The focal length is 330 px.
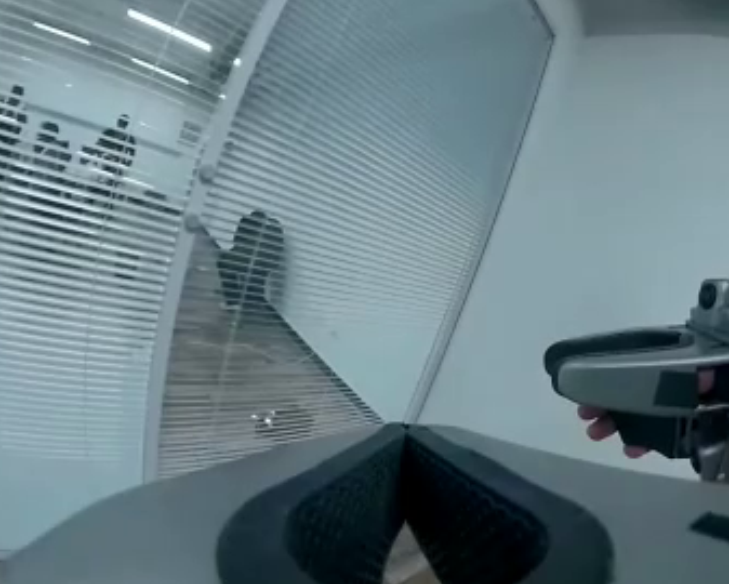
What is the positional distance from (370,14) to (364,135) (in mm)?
358

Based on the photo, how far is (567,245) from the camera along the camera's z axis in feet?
4.18

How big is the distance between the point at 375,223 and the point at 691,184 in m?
1.38

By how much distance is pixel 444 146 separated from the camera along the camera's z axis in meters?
1.08

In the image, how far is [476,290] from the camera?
148.8 cm

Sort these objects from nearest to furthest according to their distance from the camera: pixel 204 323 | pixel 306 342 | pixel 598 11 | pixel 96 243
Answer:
1. pixel 96 243
2. pixel 204 323
3. pixel 306 342
4. pixel 598 11

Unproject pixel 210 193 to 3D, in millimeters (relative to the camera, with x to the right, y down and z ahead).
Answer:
(-356, -221, 703)

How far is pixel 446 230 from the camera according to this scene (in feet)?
4.06

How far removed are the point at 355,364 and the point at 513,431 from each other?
75.5 centimetres

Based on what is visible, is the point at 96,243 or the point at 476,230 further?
the point at 476,230

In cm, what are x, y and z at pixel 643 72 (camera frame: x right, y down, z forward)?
(142.4, -112.7, 111.5)

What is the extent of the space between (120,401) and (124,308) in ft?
0.81

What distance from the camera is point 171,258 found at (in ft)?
2.27

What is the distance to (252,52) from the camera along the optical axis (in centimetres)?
62.0

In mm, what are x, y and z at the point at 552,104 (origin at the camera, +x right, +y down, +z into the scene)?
(971, -976, 1377)

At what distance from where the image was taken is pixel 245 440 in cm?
98.1

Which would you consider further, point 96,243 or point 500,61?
point 500,61

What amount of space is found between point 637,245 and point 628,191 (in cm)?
26.1

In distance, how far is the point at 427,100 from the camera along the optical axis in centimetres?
96.5

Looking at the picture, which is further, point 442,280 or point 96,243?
point 442,280

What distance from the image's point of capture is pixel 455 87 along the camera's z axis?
1010 millimetres

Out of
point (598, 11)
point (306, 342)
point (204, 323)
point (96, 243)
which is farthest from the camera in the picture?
point (598, 11)

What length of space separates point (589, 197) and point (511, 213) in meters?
0.37
